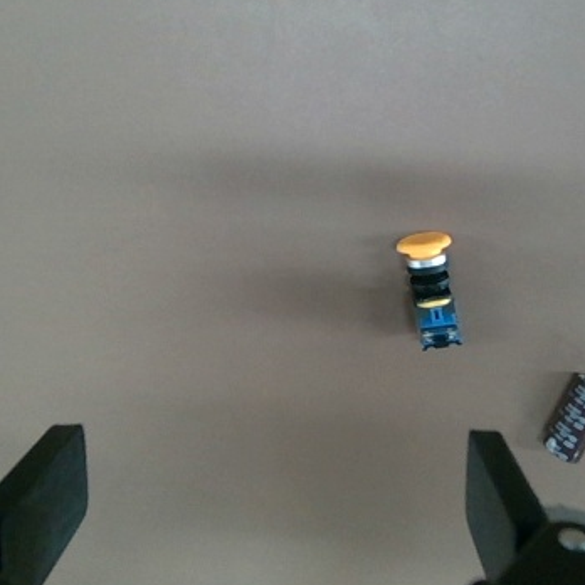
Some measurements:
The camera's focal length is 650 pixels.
right or left: where does the black cylinder have to go to get to the orange-yellow capped button? left
Which way does the black cylinder have to go in the picture to reach the orange-yellow capped button? Up or down? up
i'm wondering: would 10 cm forward take the fingertips past the orange-yellow capped button? (yes/no) No
